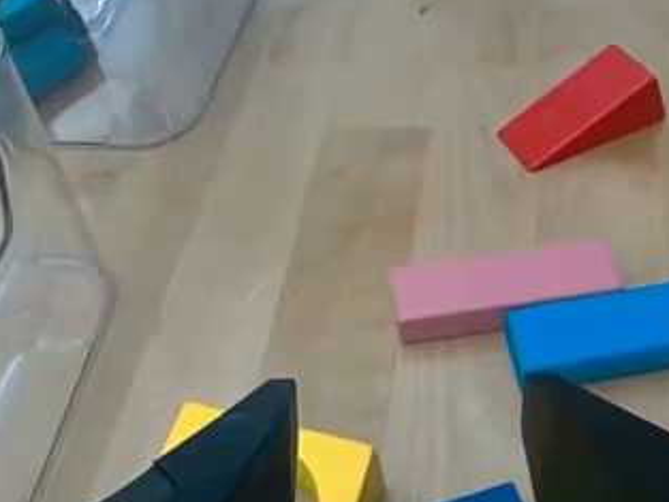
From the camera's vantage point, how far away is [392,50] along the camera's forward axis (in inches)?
13.68

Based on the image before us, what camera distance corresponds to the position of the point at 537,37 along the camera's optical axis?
33.7 centimetres

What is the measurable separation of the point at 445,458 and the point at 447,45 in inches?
8.35

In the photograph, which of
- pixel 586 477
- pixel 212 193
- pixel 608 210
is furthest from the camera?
pixel 212 193

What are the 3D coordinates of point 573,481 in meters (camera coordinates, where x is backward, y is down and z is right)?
(-0.084, 0.029, 0.030)

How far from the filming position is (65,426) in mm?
237

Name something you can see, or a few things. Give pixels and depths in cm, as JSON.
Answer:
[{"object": "yellow arched block", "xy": [336, 490], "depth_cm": 17.7}]

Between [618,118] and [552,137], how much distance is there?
0.03 metres

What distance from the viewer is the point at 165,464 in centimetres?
7.4

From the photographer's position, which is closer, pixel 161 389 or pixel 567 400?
pixel 567 400

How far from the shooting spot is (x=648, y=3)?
340mm

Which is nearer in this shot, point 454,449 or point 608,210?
point 454,449

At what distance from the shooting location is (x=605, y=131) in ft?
0.92

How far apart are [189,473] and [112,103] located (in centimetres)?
31.1

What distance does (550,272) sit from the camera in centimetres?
23.2

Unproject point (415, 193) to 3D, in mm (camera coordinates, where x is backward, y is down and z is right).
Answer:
(-282, -23, 33)

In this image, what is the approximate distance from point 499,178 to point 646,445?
0.695 ft

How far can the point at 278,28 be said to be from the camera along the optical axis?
0.38 m
